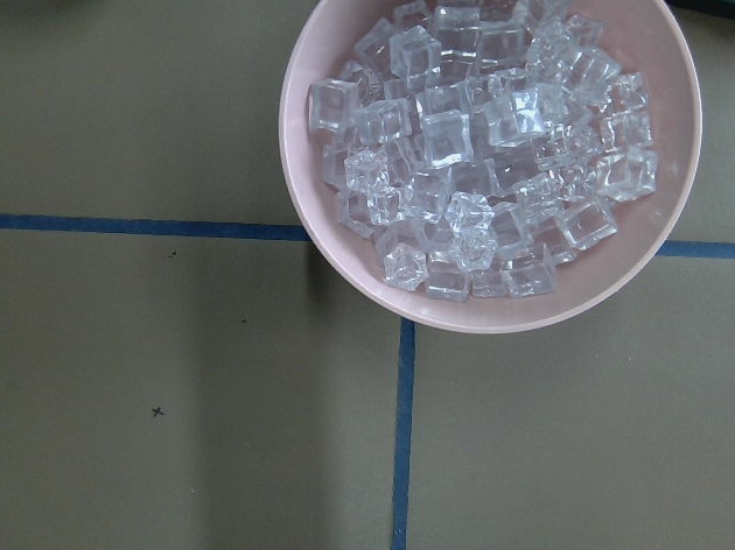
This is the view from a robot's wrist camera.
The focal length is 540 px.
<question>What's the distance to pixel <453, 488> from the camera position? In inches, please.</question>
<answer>14.3 in.</answer>
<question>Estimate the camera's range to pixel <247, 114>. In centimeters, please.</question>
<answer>35.9 cm.</answer>
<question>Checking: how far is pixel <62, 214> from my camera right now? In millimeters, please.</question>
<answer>365 mm.</answer>
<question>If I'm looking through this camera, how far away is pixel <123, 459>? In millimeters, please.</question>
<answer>369 mm.</answer>
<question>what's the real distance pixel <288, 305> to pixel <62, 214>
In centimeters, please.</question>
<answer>16.6 cm.</answer>
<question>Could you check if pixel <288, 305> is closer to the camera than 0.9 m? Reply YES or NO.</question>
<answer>YES.</answer>
